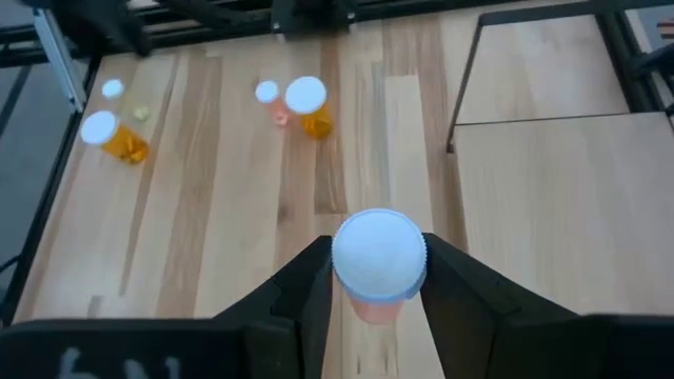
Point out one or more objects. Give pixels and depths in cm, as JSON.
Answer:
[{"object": "pinkish white-capped bottle", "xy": [376, 262], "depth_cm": 8.8}]

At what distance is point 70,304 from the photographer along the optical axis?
1.290ft

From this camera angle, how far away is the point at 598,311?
0.27 meters

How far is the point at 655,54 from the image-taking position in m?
0.36

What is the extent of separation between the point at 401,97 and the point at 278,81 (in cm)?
17.3

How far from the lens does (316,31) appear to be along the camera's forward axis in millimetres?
498

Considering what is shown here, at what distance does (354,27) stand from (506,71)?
0.22 m

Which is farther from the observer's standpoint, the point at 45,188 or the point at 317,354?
the point at 45,188

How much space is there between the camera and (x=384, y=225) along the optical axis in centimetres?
9.2

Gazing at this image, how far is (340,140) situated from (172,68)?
11.84 inches

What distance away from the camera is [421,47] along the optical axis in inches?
17.90

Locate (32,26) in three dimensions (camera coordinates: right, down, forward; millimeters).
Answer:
(-518, -276, 563)

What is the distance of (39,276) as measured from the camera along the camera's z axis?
41.3 cm

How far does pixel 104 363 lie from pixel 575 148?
0.38 meters

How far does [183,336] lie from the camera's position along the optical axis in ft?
0.11

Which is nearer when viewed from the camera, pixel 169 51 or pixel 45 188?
pixel 45 188

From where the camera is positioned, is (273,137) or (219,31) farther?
(219,31)

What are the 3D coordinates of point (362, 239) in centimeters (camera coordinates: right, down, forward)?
(0.6, 1.3, 9.1)
